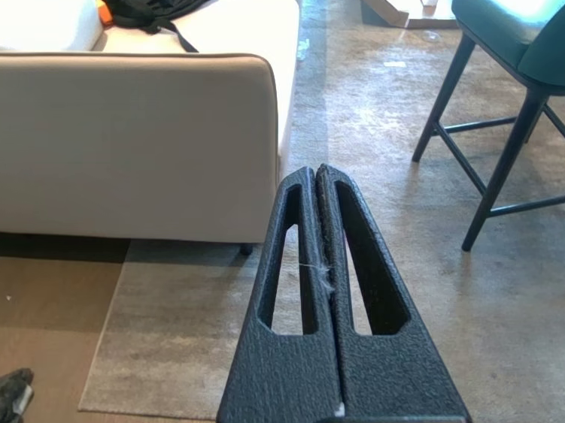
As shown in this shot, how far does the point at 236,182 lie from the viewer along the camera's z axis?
3.432 feet

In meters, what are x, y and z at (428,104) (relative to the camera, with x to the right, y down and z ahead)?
(0.533, -0.393, 1.767)

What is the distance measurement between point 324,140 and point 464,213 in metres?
0.515

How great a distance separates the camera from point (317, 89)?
1.834 m

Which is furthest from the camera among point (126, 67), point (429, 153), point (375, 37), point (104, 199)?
point (375, 37)

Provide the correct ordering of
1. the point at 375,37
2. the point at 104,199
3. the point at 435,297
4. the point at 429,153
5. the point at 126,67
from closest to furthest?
the point at 126,67 → the point at 104,199 → the point at 435,297 → the point at 429,153 → the point at 375,37

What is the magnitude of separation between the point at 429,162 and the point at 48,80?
1162mm

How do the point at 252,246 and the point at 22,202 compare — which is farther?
the point at 252,246

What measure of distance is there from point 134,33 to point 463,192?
3.542 ft

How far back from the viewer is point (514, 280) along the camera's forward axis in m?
1.307

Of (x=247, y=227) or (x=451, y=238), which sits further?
(x=451, y=238)

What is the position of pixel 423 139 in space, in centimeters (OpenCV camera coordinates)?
(43.9, -22.5, 151.5)

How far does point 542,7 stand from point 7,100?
111.6cm

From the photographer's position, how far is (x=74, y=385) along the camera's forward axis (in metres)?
1.145

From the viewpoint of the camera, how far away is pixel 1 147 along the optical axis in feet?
3.297

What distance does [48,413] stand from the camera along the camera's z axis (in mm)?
1104

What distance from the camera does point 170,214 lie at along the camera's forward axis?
3.762ft

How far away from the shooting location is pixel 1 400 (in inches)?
43.14

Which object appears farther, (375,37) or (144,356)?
(375,37)

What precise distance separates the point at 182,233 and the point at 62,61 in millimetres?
503

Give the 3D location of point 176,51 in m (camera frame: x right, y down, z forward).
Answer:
(-0.281, -0.423, 1.267)

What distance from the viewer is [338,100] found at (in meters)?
1.787

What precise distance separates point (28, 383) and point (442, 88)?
51.71 inches
